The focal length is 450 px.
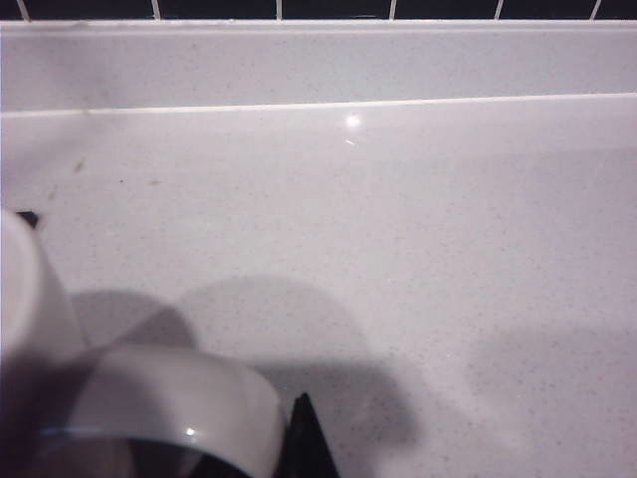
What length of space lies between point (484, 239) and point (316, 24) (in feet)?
0.601

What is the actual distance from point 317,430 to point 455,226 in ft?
0.584

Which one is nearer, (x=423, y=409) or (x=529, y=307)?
(x=423, y=409)

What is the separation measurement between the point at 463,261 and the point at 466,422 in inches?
3.32

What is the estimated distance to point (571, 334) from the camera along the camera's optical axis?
19.5 centimetres

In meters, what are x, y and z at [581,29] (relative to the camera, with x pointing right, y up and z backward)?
(0.189, 0.153, -0.333)

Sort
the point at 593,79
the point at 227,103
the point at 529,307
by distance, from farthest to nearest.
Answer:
1. the point at 593,79
2. the point at 227,103
3. the point at 529,307

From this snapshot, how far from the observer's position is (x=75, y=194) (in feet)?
0.811

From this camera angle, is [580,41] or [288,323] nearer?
[288,323]

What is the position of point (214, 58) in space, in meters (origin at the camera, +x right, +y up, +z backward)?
(-0.073, 0.119, -0.302)

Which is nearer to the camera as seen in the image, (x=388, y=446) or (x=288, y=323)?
(x=388, y=446)

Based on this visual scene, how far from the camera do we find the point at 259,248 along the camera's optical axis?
8.82 inches

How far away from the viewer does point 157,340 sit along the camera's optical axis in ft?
0.598

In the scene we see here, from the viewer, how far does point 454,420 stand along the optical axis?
0.535 feet

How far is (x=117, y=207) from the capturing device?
241mm

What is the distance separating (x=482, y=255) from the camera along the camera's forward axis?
0.749 feet

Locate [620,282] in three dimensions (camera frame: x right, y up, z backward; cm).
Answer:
(14.3, -2.2, -21.9)

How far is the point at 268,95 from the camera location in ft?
1.067

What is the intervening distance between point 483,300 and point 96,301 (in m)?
0.170

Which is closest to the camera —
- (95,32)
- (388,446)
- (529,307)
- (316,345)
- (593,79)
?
(388,446)

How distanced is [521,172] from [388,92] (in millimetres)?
115

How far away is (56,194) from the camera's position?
0.808 ft

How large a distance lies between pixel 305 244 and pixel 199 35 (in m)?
0.164
